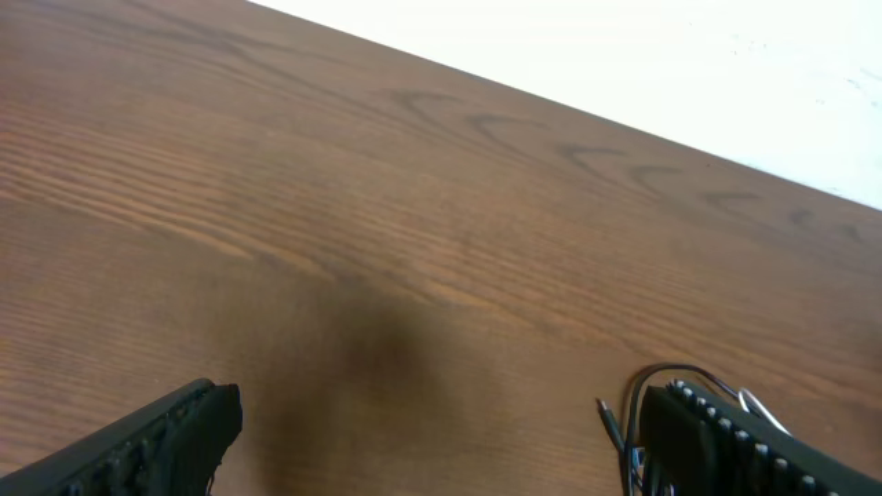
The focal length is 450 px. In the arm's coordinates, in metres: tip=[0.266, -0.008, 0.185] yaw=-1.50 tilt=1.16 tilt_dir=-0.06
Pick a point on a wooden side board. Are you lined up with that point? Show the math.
Wooden side board: pixel (317, 222)
Going straight down, the gripper lands: below the image
Gap right in the image ≈ -0.050 m
Gap up in the image ≈ 0.210 m
Image right, in the arm's axes = (cos(yaw), sin(yaw)) = (cos(-1.50), sin(-1.50)) = (0.071, -0.997)
Image up, in the arm's axes = (-sin(yaw), cos(yaw)) = (0.997, 0.071)
Move = gap right × image right + gap up × image up = -0.050 × (0.071, -0.997) + 0.210 × (0.997, 0.071) = (0.206, 0.065) m
New position = tip + move = (0.266, -0.008) + (0.206, 0.065) = (0.472, 0.057) m
Length of the move = √(0.206² + 0.065²) = 0.216 m
Lined up (within 0.02 m)? 0.216 ≥ 0.02, so no
